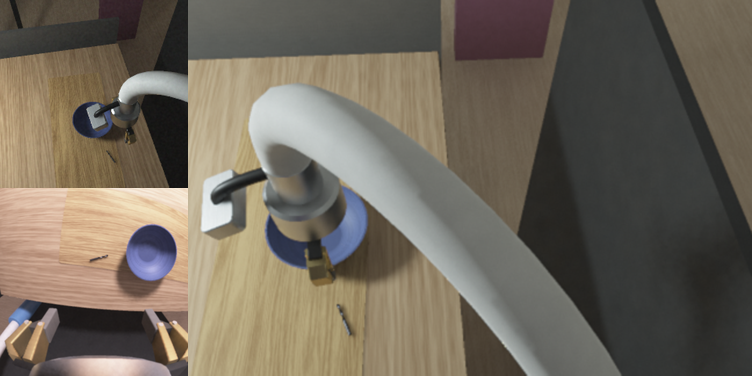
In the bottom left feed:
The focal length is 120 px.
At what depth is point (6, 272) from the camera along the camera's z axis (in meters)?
0.39

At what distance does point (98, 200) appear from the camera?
29.4 cm

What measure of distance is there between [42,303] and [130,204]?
90.1cm

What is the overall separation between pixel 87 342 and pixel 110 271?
0.43 meters

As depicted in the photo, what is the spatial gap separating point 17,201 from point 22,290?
34.1 cm

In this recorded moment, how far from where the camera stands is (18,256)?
36.4 centimetres

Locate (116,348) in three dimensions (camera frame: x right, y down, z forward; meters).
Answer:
(0.117, 0.360, 0.560)

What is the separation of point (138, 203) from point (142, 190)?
0.06 meters

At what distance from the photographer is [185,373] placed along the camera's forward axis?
0.35 meters

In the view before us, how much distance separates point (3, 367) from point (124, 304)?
2.081 feet

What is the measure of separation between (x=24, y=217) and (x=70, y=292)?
0.31 m

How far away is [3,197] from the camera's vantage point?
276 millimetres

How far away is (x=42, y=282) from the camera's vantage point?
399 mm

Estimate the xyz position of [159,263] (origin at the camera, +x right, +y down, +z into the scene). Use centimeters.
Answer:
(21.6, -6.2, 34.4)

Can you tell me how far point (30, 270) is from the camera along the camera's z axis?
0.38 meters

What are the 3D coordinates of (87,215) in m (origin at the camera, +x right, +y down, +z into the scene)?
(-0.020, -0.196, 0.313)

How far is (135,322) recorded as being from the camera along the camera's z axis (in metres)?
0.78

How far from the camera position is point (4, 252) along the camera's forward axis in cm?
35.8
